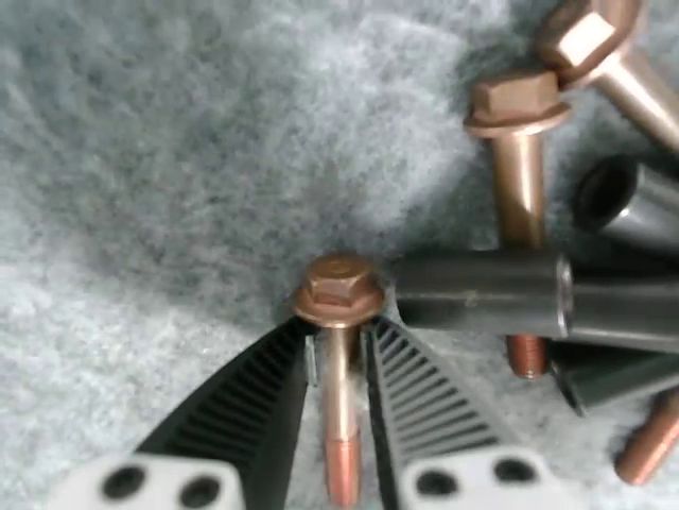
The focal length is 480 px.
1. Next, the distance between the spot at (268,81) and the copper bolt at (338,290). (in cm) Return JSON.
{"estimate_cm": 4.7}
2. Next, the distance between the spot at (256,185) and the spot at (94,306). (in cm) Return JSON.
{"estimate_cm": 5.0}
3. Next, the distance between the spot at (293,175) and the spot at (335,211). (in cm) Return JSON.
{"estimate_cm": 1.3}
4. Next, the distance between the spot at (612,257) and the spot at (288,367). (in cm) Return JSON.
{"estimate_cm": 8.2}
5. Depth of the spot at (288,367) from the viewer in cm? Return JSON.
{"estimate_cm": 10.8}
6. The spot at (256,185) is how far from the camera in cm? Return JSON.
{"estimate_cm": 10.7}
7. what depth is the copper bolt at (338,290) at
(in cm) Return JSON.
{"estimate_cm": 10.7}
